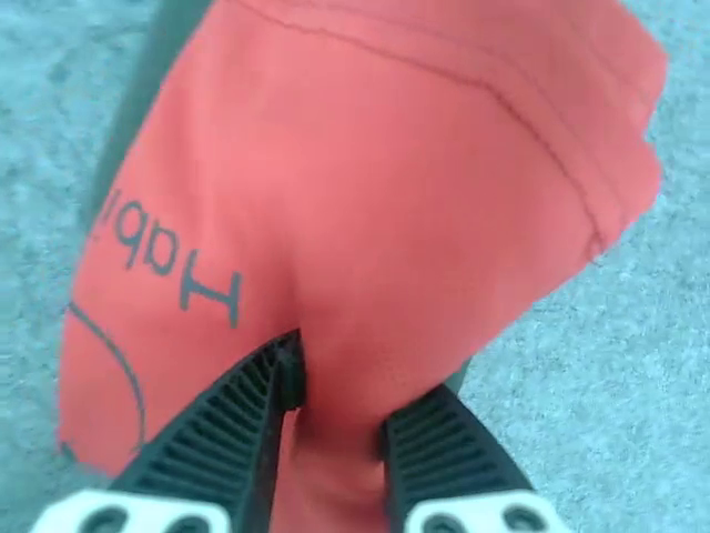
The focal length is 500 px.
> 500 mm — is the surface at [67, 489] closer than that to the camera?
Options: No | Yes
Yes
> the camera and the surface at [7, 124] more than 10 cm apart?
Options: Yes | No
Yes
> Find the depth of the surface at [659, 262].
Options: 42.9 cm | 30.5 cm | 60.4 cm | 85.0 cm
30.5 cm
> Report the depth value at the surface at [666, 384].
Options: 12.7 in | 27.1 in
12.7 in
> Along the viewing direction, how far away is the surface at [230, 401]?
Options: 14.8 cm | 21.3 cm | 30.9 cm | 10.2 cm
10.2 cm
